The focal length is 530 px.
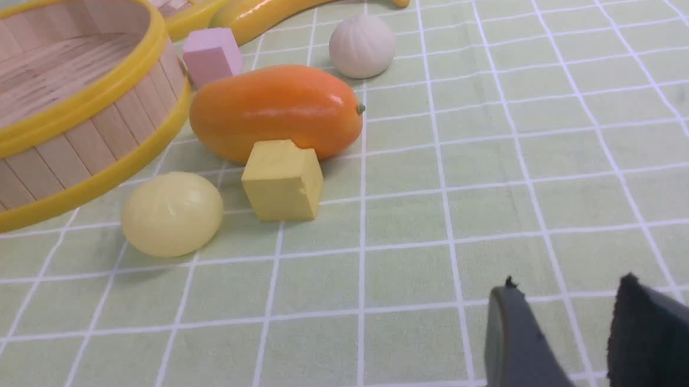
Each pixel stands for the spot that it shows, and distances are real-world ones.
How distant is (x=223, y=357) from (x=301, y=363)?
40mm

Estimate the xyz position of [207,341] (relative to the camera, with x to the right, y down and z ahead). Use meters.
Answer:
(-0.070, 0.076, 0.276)

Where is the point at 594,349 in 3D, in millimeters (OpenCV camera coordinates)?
(112, 70, 237)

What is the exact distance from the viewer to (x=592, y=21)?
415mm

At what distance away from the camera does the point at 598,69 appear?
37.4 cm

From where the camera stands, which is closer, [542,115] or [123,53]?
[542,115]

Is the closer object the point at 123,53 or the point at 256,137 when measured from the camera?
the point at 256,137

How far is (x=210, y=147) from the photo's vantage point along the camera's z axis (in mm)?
355

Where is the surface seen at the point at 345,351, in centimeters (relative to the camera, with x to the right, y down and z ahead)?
(0.1, 7.7, 25.9)

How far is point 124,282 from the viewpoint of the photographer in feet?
1.02

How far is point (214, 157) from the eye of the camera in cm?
38.4

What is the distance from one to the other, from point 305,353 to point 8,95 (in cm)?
32.4

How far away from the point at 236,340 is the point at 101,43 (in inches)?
12.13

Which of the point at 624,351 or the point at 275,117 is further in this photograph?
the point at 275,117

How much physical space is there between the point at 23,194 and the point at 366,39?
0.26 meters

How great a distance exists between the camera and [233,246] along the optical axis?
32.1cm

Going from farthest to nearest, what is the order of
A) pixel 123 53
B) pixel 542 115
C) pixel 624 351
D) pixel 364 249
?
pixel 123 53 → pixel 542 115 → pixel 364 249 → pixel 624 351

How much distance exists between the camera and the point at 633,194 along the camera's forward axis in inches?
11.56

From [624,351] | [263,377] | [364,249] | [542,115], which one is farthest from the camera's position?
[542,115]

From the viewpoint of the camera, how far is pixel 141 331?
282 mm

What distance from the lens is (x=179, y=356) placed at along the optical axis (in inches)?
10.61

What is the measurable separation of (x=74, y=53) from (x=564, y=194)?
1.301 ft

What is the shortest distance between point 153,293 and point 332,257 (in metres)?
0.10
